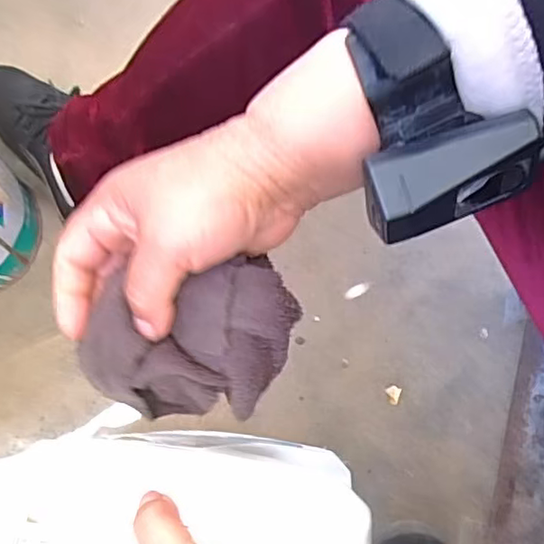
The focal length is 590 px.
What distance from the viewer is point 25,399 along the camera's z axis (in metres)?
0.561

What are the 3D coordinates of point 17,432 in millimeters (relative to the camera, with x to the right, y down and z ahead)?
(-245, 156, 550)

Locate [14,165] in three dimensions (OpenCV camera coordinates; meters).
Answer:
(-0.252, -0.099, 0.608)

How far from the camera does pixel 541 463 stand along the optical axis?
42.2 centimetres

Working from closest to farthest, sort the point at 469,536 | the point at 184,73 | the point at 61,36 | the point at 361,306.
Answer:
the point at 184,73 → the point at 469,536 → the point at 361,306 → the point at 61,36

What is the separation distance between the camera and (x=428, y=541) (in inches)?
17.88

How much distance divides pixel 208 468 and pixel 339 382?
267 mm

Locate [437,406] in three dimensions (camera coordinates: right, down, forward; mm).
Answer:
(157, 128, 544)

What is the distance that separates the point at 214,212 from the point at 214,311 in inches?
1.85

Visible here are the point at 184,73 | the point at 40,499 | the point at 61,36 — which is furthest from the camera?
the point at 61,36

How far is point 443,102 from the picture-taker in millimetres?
258

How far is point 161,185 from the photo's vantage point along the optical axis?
256 millimetres

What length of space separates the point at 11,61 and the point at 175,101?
1.219 ft

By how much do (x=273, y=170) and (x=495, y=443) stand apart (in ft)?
1.299

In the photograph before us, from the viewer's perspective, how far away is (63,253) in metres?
0.288

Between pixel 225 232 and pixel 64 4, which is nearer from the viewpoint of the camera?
pixel 225 232

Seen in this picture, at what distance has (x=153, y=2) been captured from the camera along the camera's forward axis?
2.326ft

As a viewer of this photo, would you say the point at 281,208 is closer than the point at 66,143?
Yes

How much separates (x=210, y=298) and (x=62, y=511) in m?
0.135

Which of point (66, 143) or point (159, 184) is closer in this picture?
point (159, 184)

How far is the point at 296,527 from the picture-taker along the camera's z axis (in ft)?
0.910

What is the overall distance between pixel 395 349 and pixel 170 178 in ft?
1.201

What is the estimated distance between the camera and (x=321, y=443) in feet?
1.747
